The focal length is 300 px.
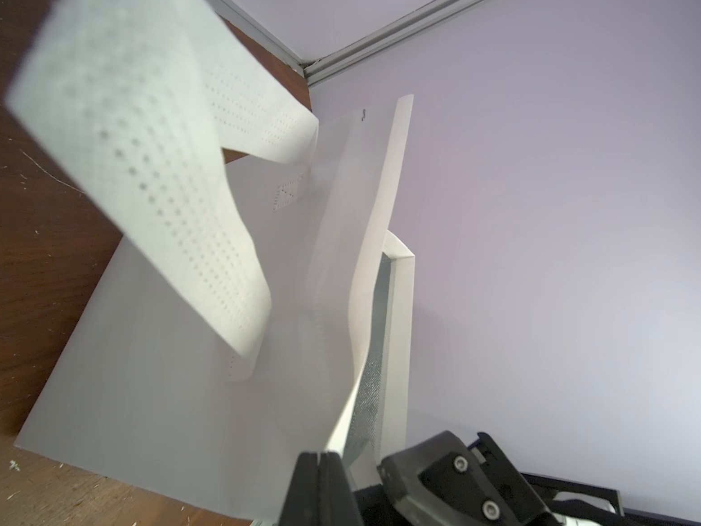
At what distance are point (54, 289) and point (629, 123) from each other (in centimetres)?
80.1

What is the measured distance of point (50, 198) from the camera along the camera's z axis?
0.803ft

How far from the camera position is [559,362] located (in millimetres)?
594

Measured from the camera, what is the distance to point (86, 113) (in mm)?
44

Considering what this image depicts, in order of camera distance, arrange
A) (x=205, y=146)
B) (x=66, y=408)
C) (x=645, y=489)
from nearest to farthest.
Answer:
(x=205, y=146), (x=66, y=408), (x=645, y=489)

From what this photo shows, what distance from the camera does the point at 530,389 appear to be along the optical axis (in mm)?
611

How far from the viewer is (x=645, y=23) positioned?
543 mm

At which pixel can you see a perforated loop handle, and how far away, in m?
(166, 203), 0.058 m

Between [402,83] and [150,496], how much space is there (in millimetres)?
774

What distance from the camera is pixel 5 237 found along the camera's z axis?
8.41 inches

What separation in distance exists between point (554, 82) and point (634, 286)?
35.1 centimetres

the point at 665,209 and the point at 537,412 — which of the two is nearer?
the point at 665,209

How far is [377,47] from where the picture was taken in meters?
0.684

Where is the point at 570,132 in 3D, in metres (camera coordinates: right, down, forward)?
(0.373, -0.207, 0.583)

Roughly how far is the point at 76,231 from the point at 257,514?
0.293 m

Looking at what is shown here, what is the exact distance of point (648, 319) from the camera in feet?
1.800

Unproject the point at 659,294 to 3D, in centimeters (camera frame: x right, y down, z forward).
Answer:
(49.5, 4.9, 54.3)

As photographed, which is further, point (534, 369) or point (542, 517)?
point (534, 369)
